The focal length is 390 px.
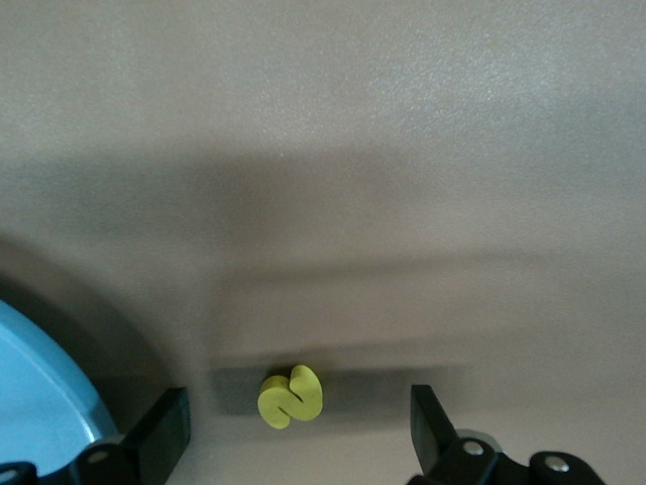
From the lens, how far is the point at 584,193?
0.441 feet

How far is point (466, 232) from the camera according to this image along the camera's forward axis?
13.9 centimetres

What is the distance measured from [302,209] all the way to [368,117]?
0.124 ft

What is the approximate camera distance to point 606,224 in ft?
0.450

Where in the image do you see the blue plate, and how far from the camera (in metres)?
[40, 405], 0.148 metres

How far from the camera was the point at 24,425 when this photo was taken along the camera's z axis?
152 mm

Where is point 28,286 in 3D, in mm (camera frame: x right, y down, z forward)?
(-111, 15, 145)

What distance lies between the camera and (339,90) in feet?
0.414

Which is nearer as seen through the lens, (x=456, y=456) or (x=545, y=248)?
(x=456, y=456)

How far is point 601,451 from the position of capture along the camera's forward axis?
6.42 inches

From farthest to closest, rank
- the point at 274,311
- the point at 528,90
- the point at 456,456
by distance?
the point at 274,311 → the point at 528,90 → the point at 456,456

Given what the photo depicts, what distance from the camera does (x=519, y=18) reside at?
0.120 metres

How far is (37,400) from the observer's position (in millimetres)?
148

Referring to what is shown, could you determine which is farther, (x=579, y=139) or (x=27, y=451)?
(x=27, y=451)

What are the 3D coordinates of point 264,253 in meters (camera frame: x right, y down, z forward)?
(-0.022, 0.002, 0.141)

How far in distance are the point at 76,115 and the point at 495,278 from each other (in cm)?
15.6

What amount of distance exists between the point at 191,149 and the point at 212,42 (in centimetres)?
3.4

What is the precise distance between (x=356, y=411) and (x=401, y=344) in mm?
35
